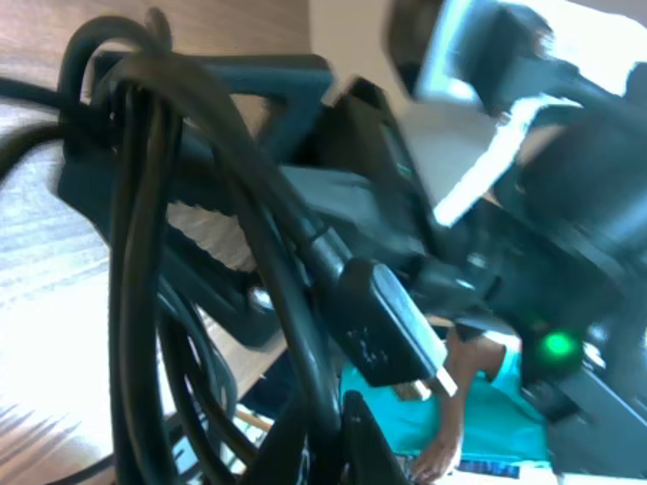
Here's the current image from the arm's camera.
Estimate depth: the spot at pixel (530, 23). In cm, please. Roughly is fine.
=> About 11 centimeters
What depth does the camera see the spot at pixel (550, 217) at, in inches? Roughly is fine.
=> About 7 inches
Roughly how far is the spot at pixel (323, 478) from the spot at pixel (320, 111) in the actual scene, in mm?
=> About 133 millimeters
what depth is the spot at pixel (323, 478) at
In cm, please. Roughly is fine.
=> About 8 centimeters
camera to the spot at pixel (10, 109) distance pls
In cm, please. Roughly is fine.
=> About 34 centimeters
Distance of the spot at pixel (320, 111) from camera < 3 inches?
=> No
